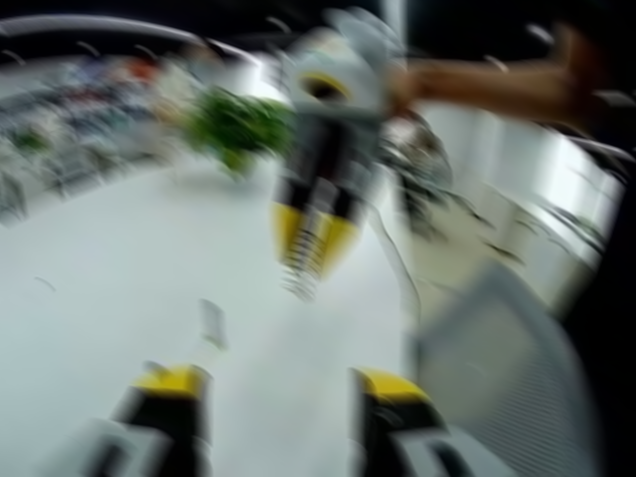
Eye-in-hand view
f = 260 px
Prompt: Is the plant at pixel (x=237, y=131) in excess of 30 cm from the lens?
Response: yes

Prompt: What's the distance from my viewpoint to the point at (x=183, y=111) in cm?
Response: 124.1 cm

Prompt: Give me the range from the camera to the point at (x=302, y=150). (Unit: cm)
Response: 20.6 cm

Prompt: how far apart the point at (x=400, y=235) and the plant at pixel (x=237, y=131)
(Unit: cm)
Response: 54.6 cm

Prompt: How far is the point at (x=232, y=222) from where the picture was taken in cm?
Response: 60.0 cm

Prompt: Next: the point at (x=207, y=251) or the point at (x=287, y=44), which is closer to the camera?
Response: the point at (x=207, y=251)

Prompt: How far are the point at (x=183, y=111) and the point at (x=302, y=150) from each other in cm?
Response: 144.3 cm

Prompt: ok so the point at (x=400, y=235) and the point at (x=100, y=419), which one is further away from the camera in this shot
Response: the point at (x=400, y=235)

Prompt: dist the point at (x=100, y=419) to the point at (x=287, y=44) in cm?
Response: 653.9 cm

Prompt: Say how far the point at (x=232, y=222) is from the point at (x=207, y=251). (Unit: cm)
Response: 15.3 cm

